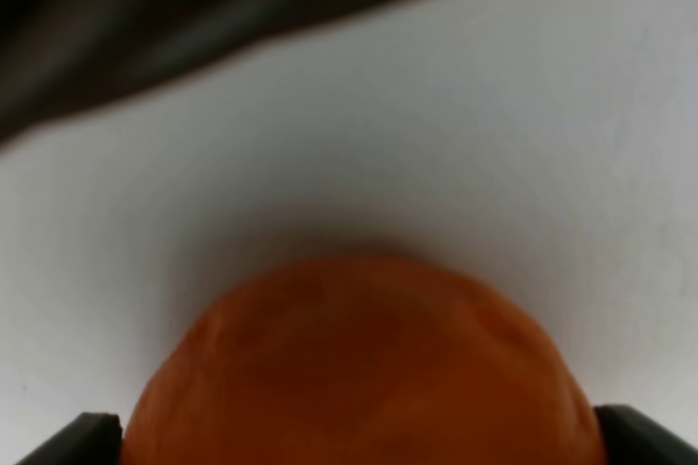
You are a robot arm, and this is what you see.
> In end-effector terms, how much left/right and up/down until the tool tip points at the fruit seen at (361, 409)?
right 0.0 cm, then up 2.4 cm
